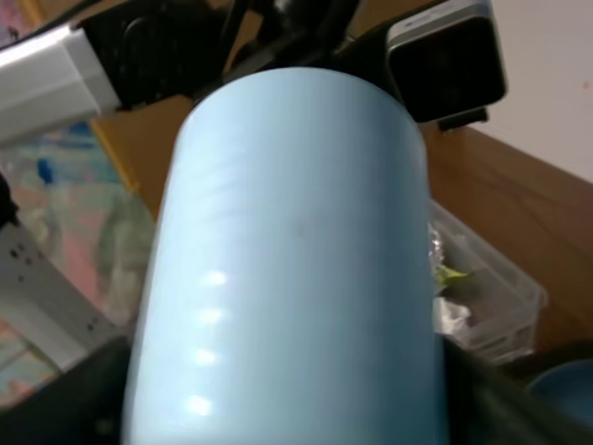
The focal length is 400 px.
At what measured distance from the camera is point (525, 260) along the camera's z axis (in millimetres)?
613

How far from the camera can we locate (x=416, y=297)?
0.082 meters

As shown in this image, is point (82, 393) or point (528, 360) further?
point (528, 360)

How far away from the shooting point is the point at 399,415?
0.067 meters

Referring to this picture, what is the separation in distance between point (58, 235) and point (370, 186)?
1005mm

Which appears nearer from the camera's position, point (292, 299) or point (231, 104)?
point (292, 299)

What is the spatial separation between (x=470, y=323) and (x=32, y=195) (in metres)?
0.894

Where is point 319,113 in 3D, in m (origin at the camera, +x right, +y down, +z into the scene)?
(0.005, -0.024, 0.087)

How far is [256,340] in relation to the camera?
0.066m

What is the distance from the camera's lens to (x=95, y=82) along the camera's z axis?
23.3 centimetres

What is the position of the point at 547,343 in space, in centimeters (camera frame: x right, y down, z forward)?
(30.1, 14.4, 49.7)

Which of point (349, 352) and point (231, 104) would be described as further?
point (231, 104)

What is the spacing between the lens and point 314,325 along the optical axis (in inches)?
2.66

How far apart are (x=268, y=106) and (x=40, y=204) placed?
38.00 inches

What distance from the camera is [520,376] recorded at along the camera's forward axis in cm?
46.9

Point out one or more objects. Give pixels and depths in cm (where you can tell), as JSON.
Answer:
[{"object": "light-blue cup", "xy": [287, 249], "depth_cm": 7.3}, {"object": "clear tub", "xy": [492, 291]}]

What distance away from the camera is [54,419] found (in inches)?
2.30

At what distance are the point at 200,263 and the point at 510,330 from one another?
46.2 centimetres
